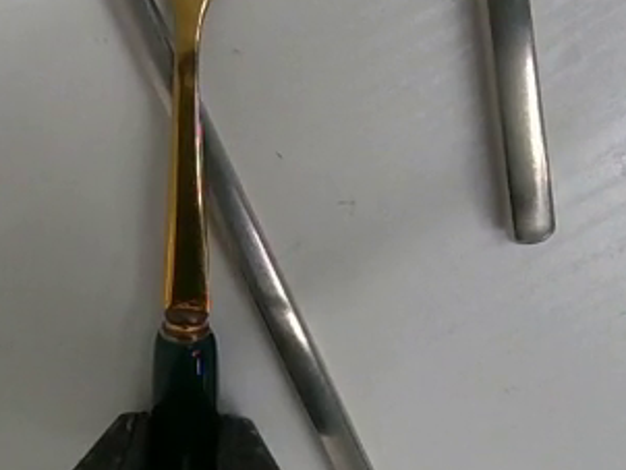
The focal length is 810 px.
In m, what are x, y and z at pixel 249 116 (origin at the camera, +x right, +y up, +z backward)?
(-0.010, 0.018, -0.128)

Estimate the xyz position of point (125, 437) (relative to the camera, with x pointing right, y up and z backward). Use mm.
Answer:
(-29, -32, -123)

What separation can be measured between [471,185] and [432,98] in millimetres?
15

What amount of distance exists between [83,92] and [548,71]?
2.75 inches

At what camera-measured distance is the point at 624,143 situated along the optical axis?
0.439ft

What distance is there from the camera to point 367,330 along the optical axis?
0.467ft

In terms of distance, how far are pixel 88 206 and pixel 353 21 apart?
50mm

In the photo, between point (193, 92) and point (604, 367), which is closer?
point (193, 92)

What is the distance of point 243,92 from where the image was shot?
0.127 m

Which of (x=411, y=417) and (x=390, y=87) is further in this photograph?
(x=411, y=417)

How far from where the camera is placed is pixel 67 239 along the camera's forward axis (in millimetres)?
133

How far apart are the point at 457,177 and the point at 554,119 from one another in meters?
0.016

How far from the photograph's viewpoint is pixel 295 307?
14.0cm

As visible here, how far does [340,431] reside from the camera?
14.8 centimetres

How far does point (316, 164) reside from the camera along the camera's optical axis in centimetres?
13.2

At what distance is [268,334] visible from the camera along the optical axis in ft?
0.463

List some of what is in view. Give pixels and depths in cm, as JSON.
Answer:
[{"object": "gold fork", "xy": [191, 148], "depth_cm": 12.4}, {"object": "silver chopstick", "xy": [262, 282], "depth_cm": 13.8}]
